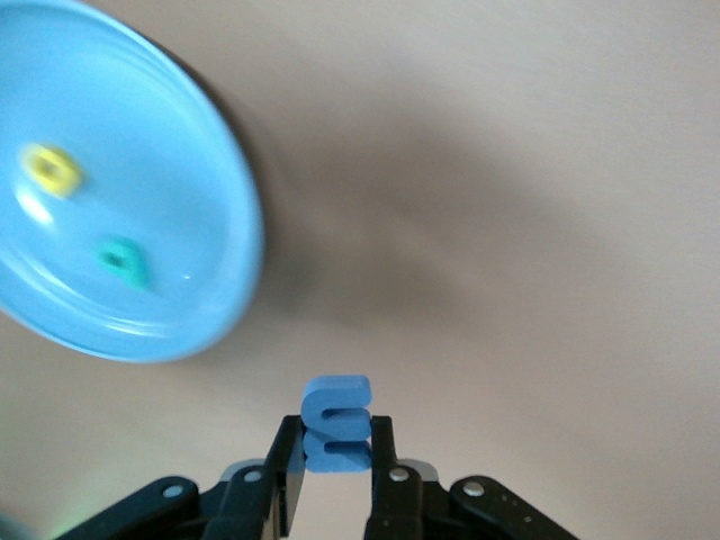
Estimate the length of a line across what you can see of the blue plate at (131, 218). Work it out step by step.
Real size: about 18.4 cm
Edges: (131, 30), (131, 360)
Size in pixels = 360 - 30 = 330 px
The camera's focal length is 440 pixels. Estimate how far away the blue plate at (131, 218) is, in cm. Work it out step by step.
Depth = focal length * real size / size in pixels = 440 * 18.4 / 330 = 24.5 cm
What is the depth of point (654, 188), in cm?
21.1
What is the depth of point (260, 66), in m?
0.212
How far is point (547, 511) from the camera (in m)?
0.317
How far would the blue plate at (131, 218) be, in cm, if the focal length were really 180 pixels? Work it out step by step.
Depth = focal length * real size / size in pixels = 180 * 18.4 / 330 = 10.0 cm
